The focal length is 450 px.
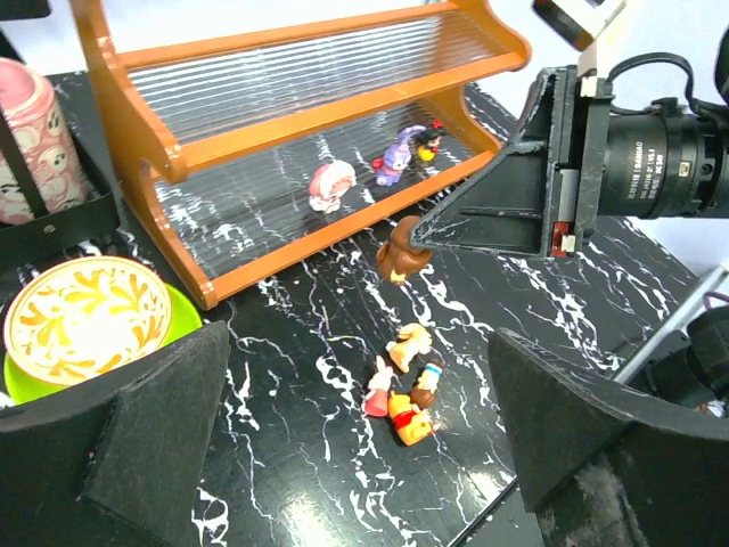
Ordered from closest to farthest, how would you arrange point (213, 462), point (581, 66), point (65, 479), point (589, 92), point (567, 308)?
point (65, 479) < point (589, 92) < point (581, 66) < point (213, 462) < point (567, 308)

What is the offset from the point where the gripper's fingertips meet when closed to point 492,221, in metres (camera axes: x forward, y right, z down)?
(0.109, 0.076, -0.052)

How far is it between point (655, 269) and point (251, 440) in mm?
623

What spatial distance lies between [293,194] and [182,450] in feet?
1.54

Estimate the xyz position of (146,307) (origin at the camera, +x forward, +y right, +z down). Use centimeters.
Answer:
(39.2, -19.5, 2.6)

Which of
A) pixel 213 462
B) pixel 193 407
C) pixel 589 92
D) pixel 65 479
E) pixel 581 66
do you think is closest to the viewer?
pixel 65 479

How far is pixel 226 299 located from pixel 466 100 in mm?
572

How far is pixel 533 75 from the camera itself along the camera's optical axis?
31.09 inches

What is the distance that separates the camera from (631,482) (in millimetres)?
71

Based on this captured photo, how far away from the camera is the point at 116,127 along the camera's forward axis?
0.38 meters

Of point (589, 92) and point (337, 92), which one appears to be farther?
point (337, 92)

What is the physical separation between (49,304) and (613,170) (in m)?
0.42

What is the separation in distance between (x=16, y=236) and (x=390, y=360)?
35.4cm

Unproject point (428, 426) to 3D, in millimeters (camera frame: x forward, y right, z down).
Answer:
(404, 57, 136)

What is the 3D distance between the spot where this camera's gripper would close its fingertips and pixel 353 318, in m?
0.33

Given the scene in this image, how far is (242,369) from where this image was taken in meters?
0.42

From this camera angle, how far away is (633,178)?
0.23 metres

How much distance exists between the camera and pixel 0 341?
37.2 cm

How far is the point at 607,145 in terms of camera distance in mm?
230

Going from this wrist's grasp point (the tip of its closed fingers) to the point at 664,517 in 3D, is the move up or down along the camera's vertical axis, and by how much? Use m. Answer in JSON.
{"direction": "down", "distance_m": 0.017}

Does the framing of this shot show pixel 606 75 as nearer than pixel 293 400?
Yes

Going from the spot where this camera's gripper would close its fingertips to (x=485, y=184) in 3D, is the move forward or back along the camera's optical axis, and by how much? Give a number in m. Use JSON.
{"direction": "forward", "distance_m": 0.104}

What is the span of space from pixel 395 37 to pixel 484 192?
1.298ft

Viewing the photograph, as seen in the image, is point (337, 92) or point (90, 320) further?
point (337, 92)

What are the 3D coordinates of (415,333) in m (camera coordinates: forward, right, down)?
(0.466, 0.051, 0.058)

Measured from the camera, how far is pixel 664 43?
0.63 metres

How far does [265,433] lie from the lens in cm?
39.0
